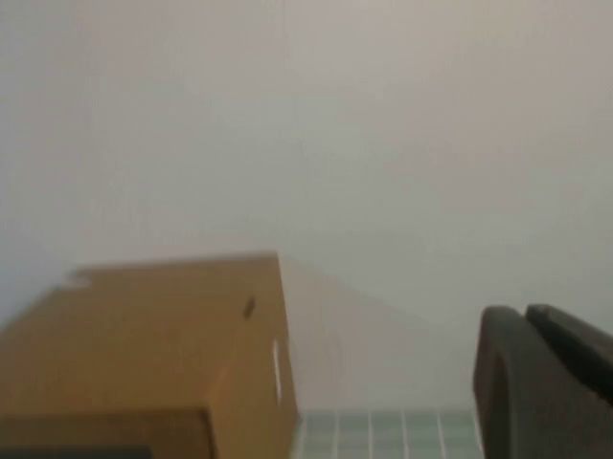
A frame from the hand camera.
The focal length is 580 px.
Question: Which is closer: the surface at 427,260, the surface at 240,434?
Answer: the surface at 240,434

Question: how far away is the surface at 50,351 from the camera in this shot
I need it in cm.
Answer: 54.6 cm

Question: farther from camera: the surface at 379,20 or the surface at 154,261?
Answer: the surface at 154,261

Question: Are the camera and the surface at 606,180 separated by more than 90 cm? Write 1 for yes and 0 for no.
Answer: 0

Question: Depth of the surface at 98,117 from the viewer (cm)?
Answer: 67.5 cm

